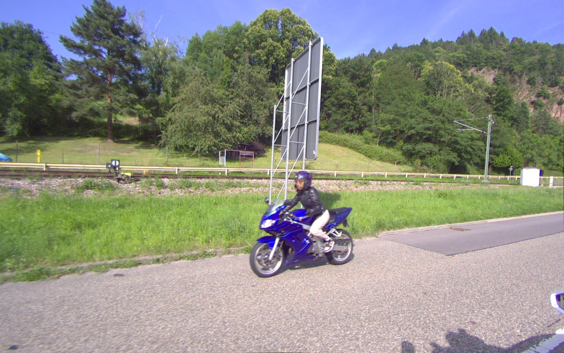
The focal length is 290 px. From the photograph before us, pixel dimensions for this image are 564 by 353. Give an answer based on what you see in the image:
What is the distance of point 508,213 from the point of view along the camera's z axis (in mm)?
12035

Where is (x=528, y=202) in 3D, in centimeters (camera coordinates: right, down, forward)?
(1232, 117, 1459)

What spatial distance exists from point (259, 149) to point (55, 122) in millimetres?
27302

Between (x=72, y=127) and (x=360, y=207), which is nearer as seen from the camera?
(x=360, y=207)

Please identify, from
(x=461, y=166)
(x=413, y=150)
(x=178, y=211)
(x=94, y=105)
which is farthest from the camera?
(x=461, y=166)

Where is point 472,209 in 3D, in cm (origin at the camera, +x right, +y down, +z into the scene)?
(764, 120, 1174)

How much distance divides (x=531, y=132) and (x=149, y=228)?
309ft

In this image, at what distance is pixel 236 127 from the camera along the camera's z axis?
120ft

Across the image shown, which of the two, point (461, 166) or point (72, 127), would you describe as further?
point (461, 166)

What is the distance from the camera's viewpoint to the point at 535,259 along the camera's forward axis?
18.5 feet

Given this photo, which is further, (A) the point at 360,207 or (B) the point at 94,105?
(B) the point at 94,105

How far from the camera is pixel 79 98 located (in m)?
33.3

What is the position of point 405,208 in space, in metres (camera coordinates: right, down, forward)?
(4.67, 1.11, 11.14)

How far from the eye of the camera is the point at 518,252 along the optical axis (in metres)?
6.07

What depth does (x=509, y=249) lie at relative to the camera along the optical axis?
6246 mm

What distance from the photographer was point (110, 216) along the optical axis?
22.8 ft

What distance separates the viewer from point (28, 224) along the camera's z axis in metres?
5.43

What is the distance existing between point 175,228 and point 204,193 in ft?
14.1

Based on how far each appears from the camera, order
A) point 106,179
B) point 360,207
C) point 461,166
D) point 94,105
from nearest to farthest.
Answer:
point 360,207 < point 106,179 < point 94,105 < point 461,166

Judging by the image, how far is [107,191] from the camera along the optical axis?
33.7 ft

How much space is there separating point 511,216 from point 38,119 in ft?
163

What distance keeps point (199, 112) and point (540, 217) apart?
3083 cm

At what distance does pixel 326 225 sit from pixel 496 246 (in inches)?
180
